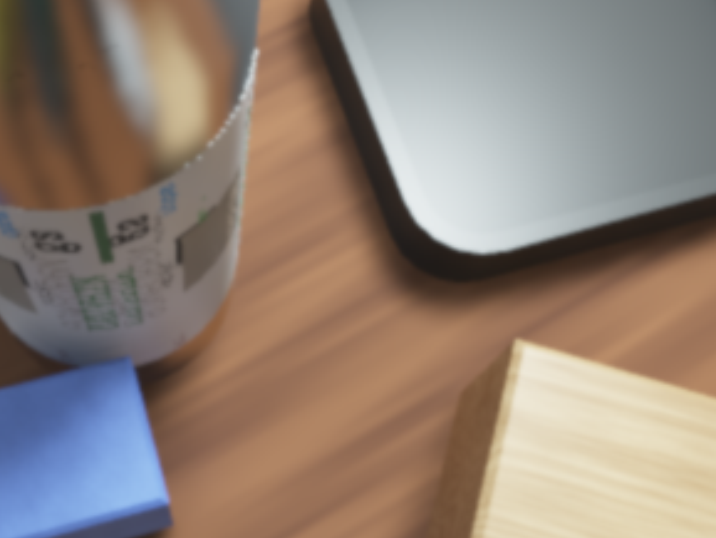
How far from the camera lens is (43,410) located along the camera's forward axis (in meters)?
0.149

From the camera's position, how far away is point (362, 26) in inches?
8.68

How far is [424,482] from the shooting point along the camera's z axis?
0.188 m

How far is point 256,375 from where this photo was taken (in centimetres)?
19.1

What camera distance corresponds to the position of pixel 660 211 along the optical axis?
0.201 meters

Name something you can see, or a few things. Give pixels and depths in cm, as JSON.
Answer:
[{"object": "bottle", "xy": [48, 8], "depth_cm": 8.4}, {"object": "tray", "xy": [576, 60], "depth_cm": 22.5}]

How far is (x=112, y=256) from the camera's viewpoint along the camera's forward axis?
0.405 feet

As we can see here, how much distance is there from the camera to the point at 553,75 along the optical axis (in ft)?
0.730
